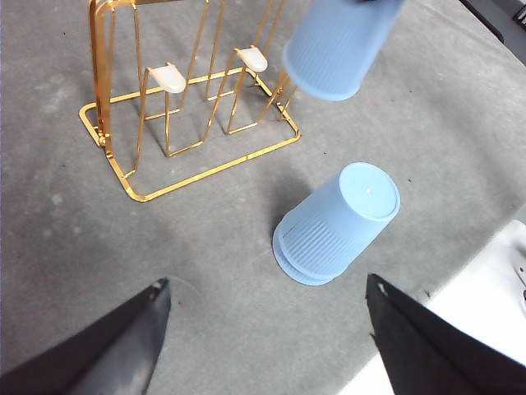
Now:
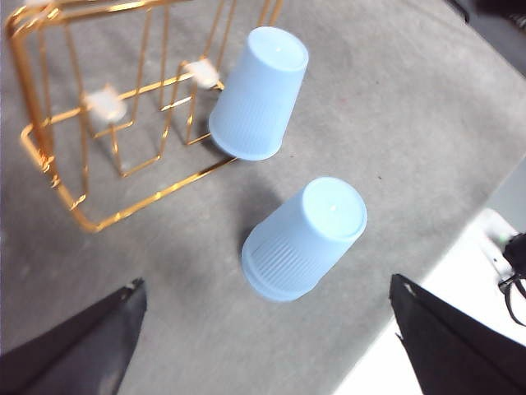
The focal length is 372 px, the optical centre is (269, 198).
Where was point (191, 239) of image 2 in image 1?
[226, 219]
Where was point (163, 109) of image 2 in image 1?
[208, 99]
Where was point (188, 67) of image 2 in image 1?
[240, 53]
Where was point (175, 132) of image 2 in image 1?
[217, 121]
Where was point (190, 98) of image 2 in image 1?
[233, 92]
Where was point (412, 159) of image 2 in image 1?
[442, 165]
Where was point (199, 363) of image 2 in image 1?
[228, 332]
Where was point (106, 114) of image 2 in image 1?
[169, 86]
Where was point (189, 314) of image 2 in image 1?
[221, 287]
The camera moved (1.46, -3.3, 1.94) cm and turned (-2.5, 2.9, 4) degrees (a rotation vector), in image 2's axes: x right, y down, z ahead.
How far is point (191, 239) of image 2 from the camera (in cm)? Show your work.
Same point in image 1: (226, 219)
Lens distortion: small
Without the rotation = (226, 219) rotated by (2.5, -2.9, -4) degrees = (208, 206)
Shift in y = 206 - 239 = -33 px
Pixels from centre = 206 - 198 = 8 px
Depth = (focal length * move down - pixels from centre * move ahead) / shift = (372 * (-3.3) - 8 * 1.94) / (-33) = (-1227.6 - 15.52) / (-33) = -1243.12 / (-33) = 37.7 cm
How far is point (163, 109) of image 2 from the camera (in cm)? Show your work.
Same point in image 1: (208, 99)
Lens distortion: small
Without the rotation = (208, 99) rotated by (2.5, -2.9, -4) degrees = (180, 86)
Shift in y = 86 - 109 = -23 px
Pixels from centre = 86 - 198 = -112 px
Depth = (focal length * move down - pixels from centre * move ahead) / shift = (372 * (-3.3) - (-112) * 1.94) / (-23) = (-1227.6 - (-217.28)) / (-23) = -1010.32 / (-23) = 43.9 cm
